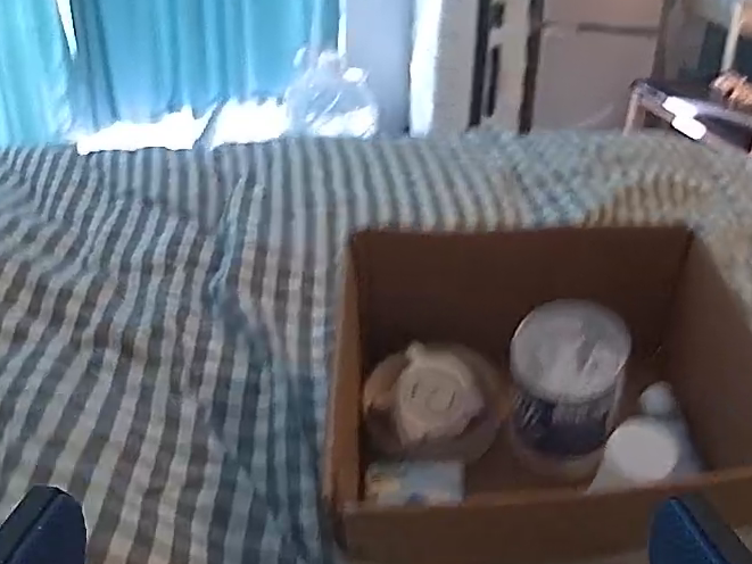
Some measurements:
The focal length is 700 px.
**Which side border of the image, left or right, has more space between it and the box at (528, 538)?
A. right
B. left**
B

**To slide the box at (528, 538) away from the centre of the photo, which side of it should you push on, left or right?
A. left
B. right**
A

